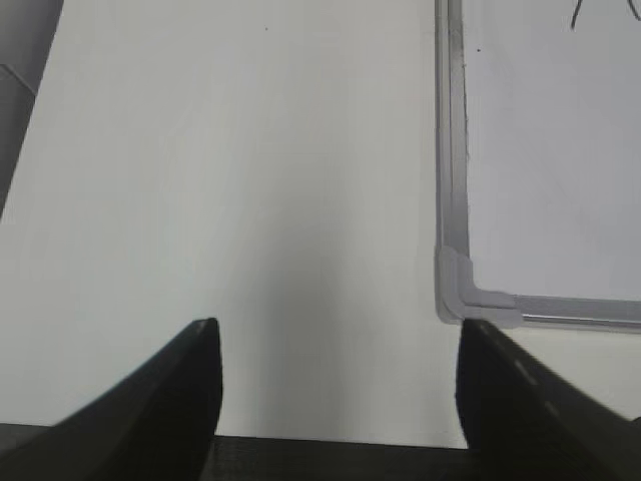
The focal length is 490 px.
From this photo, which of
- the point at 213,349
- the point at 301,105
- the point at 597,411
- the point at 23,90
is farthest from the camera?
the point at 23,90

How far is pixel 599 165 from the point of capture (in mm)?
340

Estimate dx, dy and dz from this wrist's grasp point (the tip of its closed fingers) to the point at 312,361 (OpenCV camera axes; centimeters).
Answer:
(-0.8, 5.2, 19.5)

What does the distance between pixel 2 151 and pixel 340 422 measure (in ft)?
1.311

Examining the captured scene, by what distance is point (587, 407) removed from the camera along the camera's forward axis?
8.1 cm

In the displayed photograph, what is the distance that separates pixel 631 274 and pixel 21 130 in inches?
21.04

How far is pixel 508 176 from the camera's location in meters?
0.343

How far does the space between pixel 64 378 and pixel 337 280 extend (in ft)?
0.620

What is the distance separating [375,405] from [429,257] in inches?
4.00

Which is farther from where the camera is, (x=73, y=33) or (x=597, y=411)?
(x=73, y=33)

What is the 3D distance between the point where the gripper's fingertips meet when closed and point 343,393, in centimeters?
20.0

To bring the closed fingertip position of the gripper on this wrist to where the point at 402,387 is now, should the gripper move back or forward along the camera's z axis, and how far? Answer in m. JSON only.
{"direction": "forward", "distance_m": 0.185}

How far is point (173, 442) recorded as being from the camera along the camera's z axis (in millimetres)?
91

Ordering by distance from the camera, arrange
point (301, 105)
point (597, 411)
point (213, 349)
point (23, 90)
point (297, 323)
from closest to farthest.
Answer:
point (597, 411)
point (213, 349)
point (297, 323)
point (301, 105)
point (23, 90)

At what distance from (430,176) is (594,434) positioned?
29.0 cm

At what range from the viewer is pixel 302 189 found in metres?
0.358

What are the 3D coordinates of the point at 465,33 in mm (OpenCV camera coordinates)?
(113, -149, 388)

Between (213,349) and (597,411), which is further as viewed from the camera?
(213,349)

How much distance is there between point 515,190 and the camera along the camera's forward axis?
0.339 meters

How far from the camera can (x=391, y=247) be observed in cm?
33.7

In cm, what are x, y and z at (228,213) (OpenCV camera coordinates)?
(-6.7, -0.7, 35.7)

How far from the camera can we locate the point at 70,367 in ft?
1.072

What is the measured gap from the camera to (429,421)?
0.973 ft

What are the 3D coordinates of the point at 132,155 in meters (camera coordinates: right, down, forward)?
(-0.145, -0.053, 0.381)

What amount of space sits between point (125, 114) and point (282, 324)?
0.213 metres

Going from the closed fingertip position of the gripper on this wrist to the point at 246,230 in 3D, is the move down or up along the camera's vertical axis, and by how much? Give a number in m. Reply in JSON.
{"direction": "up", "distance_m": 0.030}

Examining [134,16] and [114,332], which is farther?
[134,16]
